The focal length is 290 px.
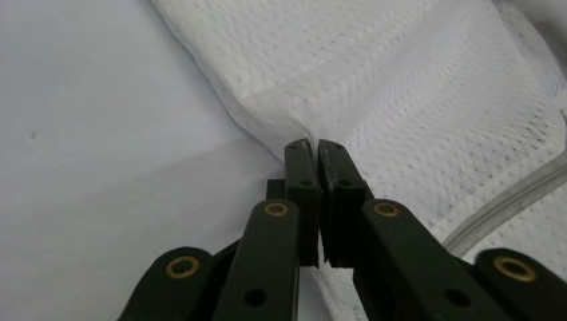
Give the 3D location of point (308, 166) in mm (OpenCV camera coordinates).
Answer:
(8, 2, 87)

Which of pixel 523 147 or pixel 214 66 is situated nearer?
pixel 214 66

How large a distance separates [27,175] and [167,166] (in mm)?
40

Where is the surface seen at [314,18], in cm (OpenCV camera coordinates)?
(1.7, -7.1, 14.5)

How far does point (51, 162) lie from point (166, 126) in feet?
0.12

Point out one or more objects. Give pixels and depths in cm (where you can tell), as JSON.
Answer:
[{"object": "zipper", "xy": [508, 201], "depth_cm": 16.3}, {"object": "mesh", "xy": [413, 86]}]

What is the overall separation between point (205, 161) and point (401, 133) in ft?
0.34

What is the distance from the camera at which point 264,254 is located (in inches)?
2.22

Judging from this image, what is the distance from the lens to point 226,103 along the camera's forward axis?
10.3cm

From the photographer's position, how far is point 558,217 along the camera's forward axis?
0.563 feet

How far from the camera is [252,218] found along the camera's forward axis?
67mm

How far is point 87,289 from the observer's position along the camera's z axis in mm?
84

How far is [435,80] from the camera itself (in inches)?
7.03

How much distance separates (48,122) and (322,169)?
0.09 meters

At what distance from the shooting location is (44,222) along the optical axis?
0.09m

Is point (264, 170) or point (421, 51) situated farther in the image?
point (421, 51)

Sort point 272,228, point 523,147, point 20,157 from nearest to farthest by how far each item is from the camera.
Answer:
point 272,228 < point 20,157 < point 523,147

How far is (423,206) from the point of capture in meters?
0.14
